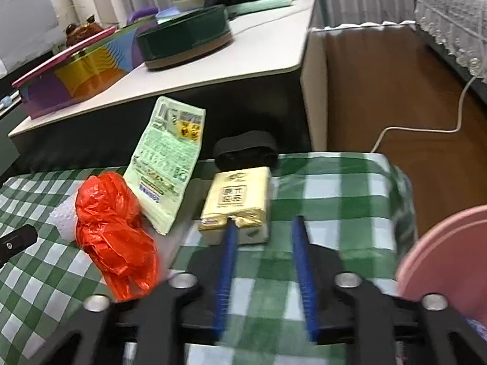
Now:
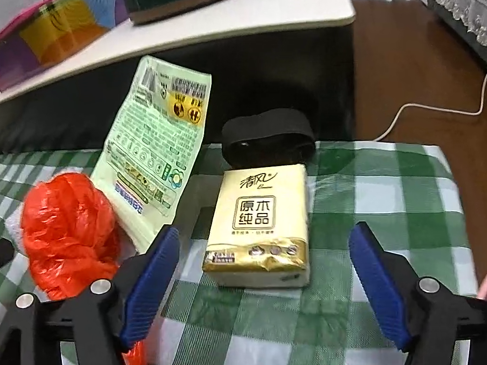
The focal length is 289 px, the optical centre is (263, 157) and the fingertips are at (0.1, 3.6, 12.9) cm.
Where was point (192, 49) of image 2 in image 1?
[194, 91]
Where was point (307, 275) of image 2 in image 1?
[264, 231]
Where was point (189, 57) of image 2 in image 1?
[192, 96]
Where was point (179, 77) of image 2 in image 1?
[184, 110]
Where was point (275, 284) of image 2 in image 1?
[245, 241]
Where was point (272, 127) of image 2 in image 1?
[248, 143]
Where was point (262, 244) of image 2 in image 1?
[235, 212]
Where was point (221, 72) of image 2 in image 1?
[213, 106]
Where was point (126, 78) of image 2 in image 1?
[145, 111]
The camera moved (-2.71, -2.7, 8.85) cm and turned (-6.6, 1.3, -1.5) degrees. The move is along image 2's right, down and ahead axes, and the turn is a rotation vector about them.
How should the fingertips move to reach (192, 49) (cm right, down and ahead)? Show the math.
Match in image 1: (194, 91)
Lens distortion: small
Corrected for the turn = (194, 91) rotated by (6.6, -1.3, 1.5) degrees = (187, 52)
Disparity in x = 187 − 192 = -5 px, too small to triangulate
Depth by eye ≈ 19.0 cm
Right of the camera ≈ -5.0 cm
Down from the camera ≈ -7.6 cm
Offset = (right, down, depth) − fingertips = (-5.0, -7.6, 19.0) − (0.1, 3.6, 12.9) = (-5.1, -11.2, 6.1) cm
Between the fingers? no
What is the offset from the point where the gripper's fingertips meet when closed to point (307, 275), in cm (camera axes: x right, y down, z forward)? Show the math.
Match in image 1: (264, 231)
Lens distortion: small
Corrected for the turn = (264, 231) rotated by (6.6, -1.3, 1.5) degrees = (256, 196)
Disparity in y = 196 − 275 = -79 px
Pixels from centre = 196 − 157 = 39 px
Depth = (focal length × move down − pixels from centre × move ahead) / disparity = (289 × (-2.7) − 39 × 8.85) / (-79) = (-780.3 − 345.15) / (-79) = -1125.45 / (-79) = 14.2 cm
Right of the camera ≈ 2.3 cm
Down from the camera ≈ 6.2 cm
Offset = (right, down, depth) − fingertips = (2.3, 6.2, 14.2) − (0.1, 3.6, 12.9) = (2.2, 2.6, 1.3) cm
Between the fingers? no
